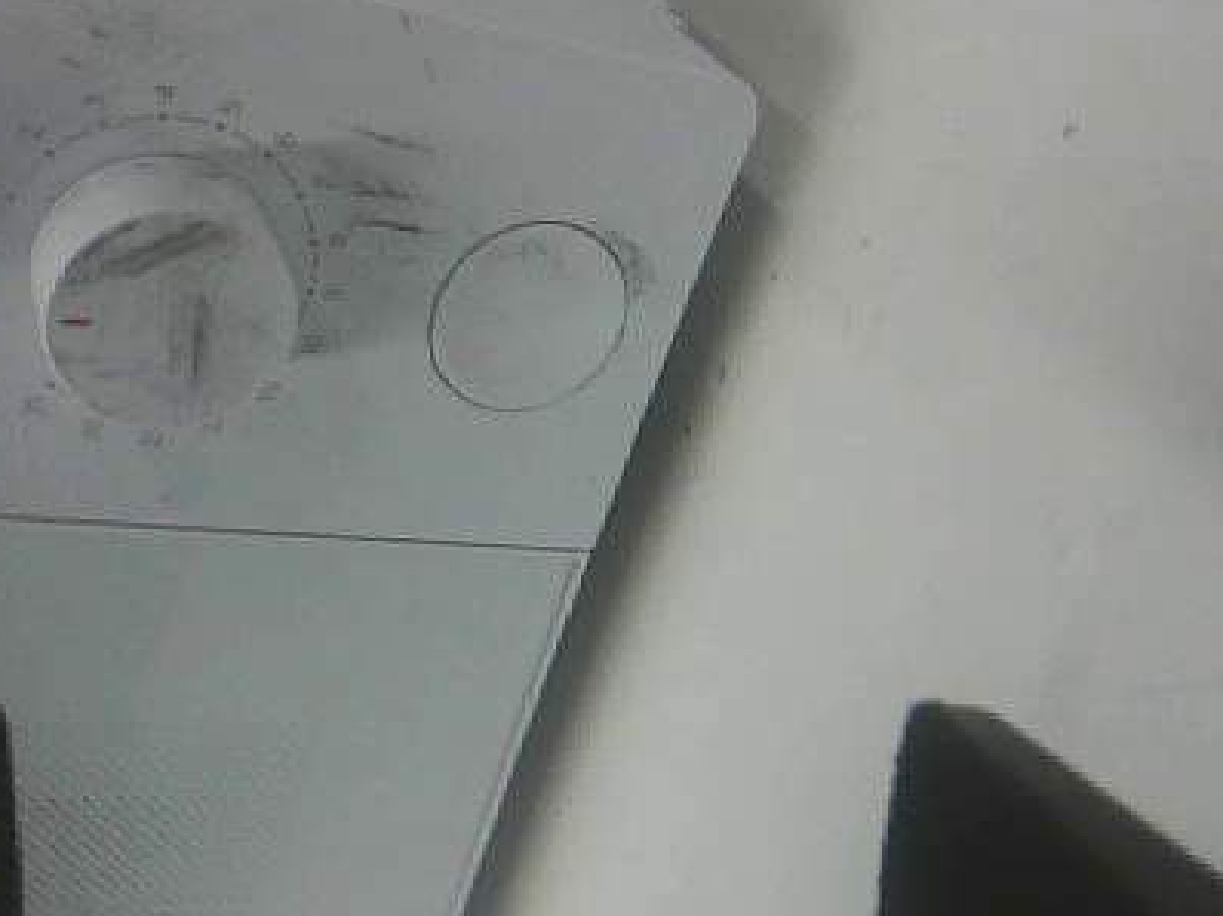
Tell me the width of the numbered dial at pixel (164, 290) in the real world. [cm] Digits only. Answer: 3.5
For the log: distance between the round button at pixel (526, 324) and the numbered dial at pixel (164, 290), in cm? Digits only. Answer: 6.7
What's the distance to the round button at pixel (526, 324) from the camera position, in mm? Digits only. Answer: 257
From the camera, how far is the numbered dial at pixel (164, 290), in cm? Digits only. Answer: 21.6
